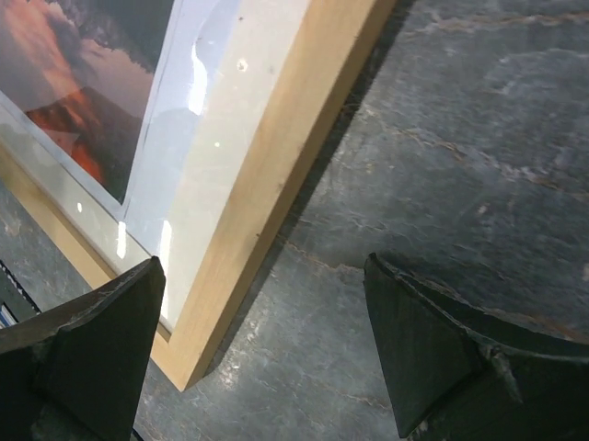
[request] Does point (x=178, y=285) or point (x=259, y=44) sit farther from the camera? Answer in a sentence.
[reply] Given point (x=178, y=285) and point (x=259, y=44), the farther one from the lens is point (x=178, y=285).
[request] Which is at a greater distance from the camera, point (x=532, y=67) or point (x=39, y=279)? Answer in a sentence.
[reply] Seen from the camera, of point (x=532, y=67) and point (x=39, y=279) the further one is point (x=39, y=279).
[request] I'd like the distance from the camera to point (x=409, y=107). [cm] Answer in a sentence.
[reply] From where the picture was taken, point (x=409, y=107) is about 13.6 cm away.
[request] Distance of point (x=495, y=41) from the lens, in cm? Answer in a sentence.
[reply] The camera sees point (x=495, y=41) at a depth of 12.0 cm.
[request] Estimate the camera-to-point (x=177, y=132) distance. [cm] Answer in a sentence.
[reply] Point (x=177, y=132) appears at a camera distance of 19.4 cm.
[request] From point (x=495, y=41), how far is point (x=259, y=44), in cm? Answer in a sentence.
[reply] The Euclidean distance from point (x=495, y=41) to point (x=259, y=44) measures 8.5 cm.
